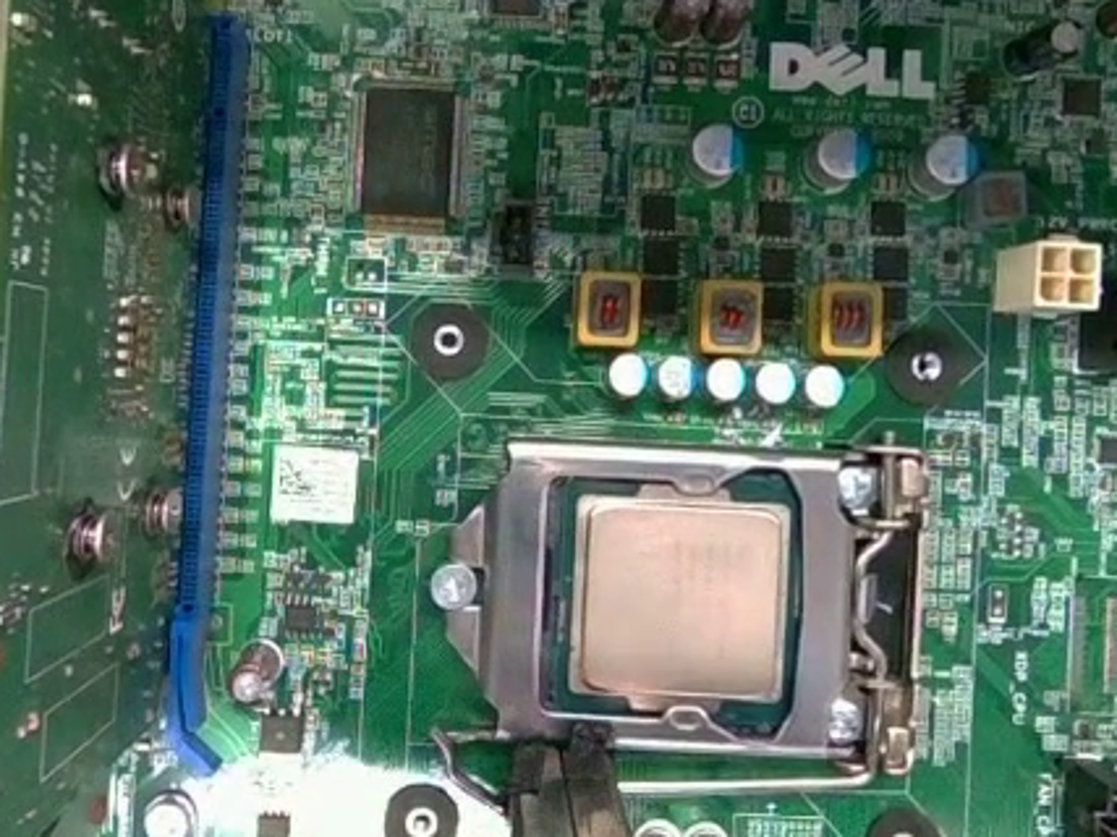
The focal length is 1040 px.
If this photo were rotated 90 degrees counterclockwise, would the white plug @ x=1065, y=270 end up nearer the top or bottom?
Top
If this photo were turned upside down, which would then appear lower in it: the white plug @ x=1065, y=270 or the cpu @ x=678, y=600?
The white plug
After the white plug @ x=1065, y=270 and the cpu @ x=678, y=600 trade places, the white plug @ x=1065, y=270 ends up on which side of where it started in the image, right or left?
Left
